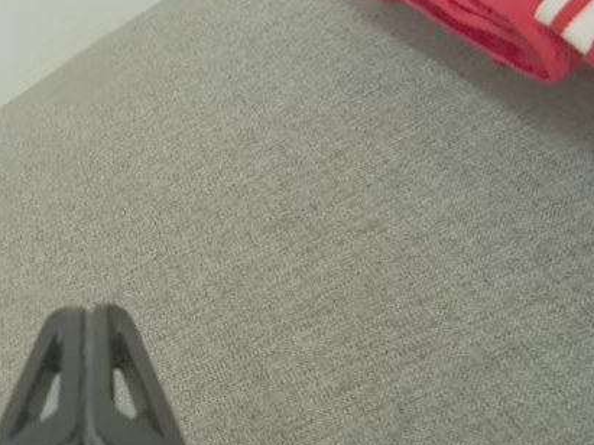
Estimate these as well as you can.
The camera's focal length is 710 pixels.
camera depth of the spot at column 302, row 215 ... 23.3 centimetres.
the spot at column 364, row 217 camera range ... 22.5 centimetres.
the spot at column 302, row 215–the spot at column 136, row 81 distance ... 16.2 centimetres.
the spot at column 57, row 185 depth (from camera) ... 30.6 centimetres.
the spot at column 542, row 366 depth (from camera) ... 17.6 centimetres.
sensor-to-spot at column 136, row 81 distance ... 35.6 centimetres.
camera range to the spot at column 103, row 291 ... 24.2 centimetres.
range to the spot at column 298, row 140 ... 26.1 centimetres.
